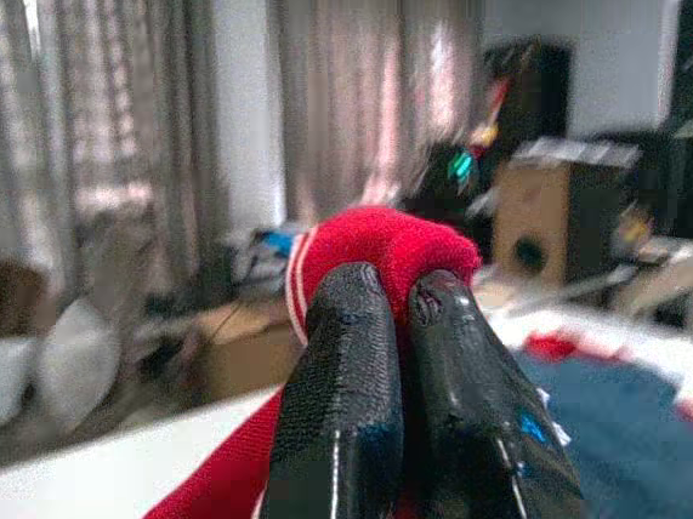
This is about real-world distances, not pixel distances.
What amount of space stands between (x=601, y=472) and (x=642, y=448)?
5.1 centimetres

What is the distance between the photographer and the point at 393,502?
6.1cm

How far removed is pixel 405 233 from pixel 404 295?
0.50 inches

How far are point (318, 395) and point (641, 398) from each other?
1.940ft

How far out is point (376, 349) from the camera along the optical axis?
0.219ft

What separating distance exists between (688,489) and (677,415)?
0.10 meters

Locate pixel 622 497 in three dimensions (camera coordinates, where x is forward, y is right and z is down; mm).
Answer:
(436, 241, 208)

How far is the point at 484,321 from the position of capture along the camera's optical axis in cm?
7.5

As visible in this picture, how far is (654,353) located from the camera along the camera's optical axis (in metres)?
0.86

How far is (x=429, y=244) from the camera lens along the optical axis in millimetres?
94

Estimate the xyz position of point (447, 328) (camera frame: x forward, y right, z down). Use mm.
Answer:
(71, 14, 10)

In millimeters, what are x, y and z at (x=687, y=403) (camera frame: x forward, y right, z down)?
(596, 410, 173)

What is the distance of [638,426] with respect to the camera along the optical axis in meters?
0.49

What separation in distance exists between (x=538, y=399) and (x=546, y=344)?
2.754 feet

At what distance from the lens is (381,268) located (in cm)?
9.1

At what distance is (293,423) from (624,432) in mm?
532

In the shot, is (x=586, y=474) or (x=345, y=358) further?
(x=586, y=474)

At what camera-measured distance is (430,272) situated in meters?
0.09

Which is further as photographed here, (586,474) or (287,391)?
(586,474)

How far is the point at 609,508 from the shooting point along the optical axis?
1.425 feet
